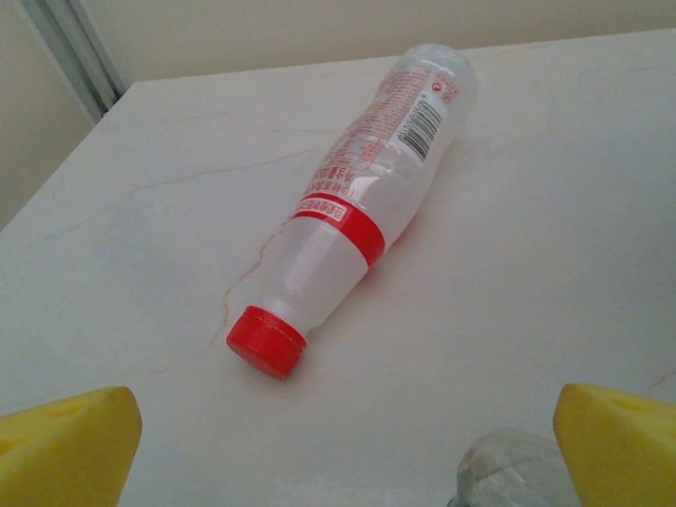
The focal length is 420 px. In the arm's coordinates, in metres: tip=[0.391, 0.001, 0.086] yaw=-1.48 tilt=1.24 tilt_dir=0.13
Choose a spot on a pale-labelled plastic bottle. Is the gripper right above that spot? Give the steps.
Pale-labelled plastic bottle: pixel (367, 189)
Going straight down, the gripper lands at: (367, 500)
Gap right in the picture ≈ 0.009 m
Gap up in the picture ≈ 0.116 m
Picture right, in the arm's axes = (cos(yaw), sin(yaw)) = (cos(-1.48), sin(-1.48)) = (0.091, -0.996)
Picture up, in the arm's axes = (-sin(yaw), cos(yaw)) = (0.996, 0.091)
Move = gap right · picture right + gap up · picture up = 0.009 · (0.091, -0.996) + 0.116 · (0.996, 0.091) = (0.116, 0.002) m
New position = tip + move = (0.391, 0.001) + (0.116, 0.002) = (0.507, 0.003) m
Length of the move = √(0.116² + 0.002²) = 0.116 m
Lined up (within 0.02 m)? 0.116 ≥ 0.02, so no
